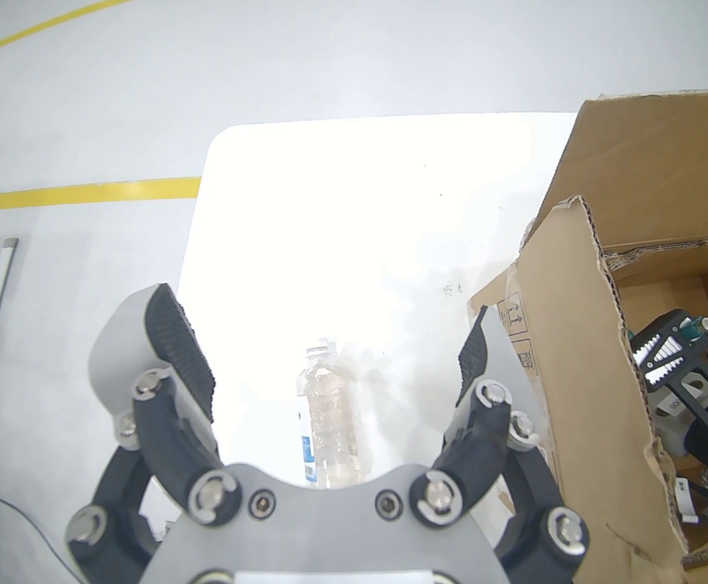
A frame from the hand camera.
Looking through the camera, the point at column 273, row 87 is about 128.6 cm away.
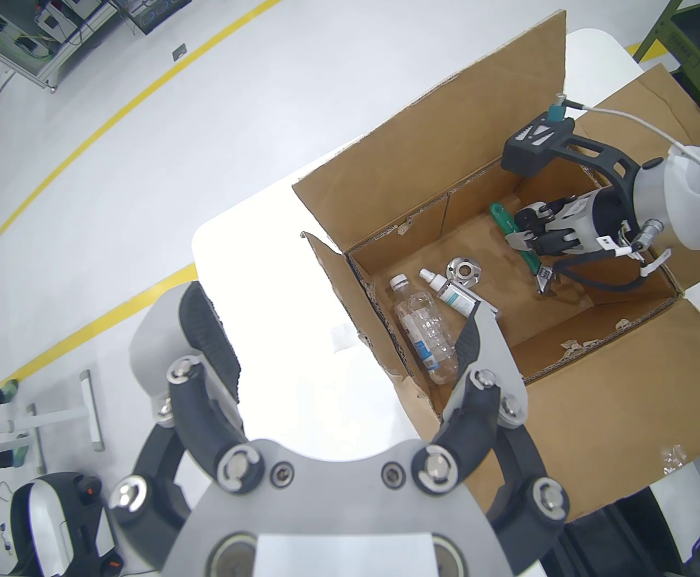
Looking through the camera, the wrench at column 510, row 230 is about 36.6 cm away.
